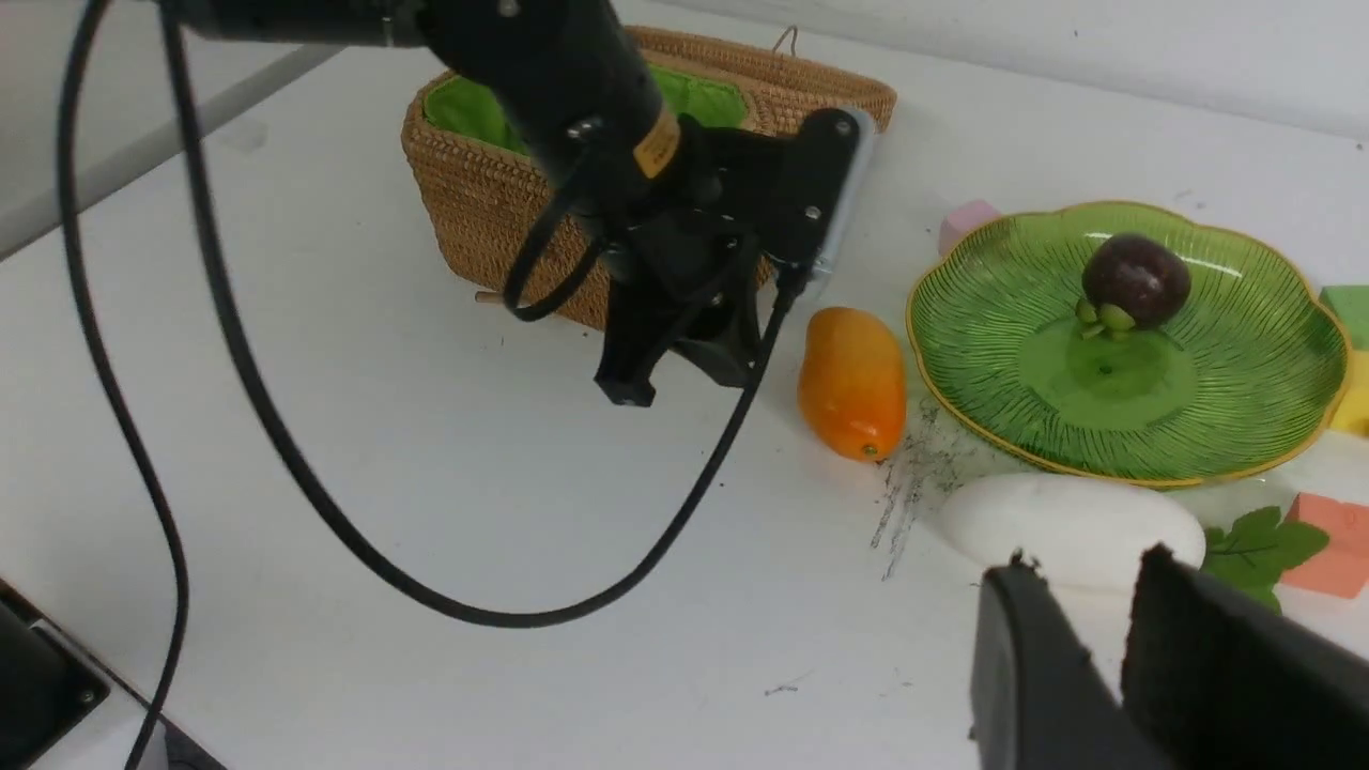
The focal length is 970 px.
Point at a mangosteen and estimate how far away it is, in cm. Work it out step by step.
Pixel: (1138, 281)
Edge pixels: (1132, 330), (1135, 235)
Apparent size = √((1135 − 1132)² + (330 − 235)²) = 95 px
Real size ≈ 5.9 cm
Distance = focal length × real size ÷ apparent size = 970 × 5.9 ÷ 95 = 60.2 cm
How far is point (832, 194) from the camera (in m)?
0.396
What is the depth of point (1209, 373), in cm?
61.3
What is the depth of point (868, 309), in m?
0.695
